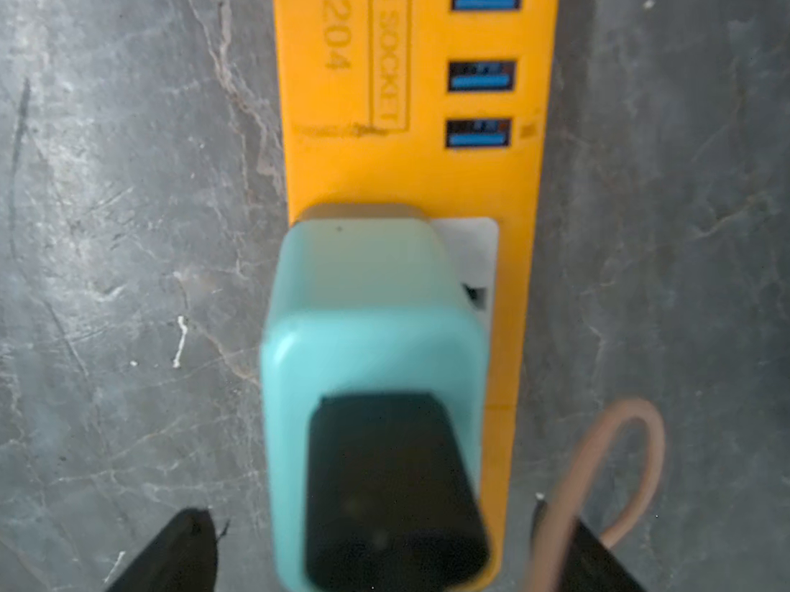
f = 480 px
(1) If you crop this photo a little at a time from the bottom edge, which of the teal plug at <371, 348> or the orange power strip at <412, 13> gets cut off first?
Solution: the teal plug
(2) Would the orange power strip at <412, 13> need a longer hook than the teal plug at <371, 348> to pull it in to the camera?
Solution: yes
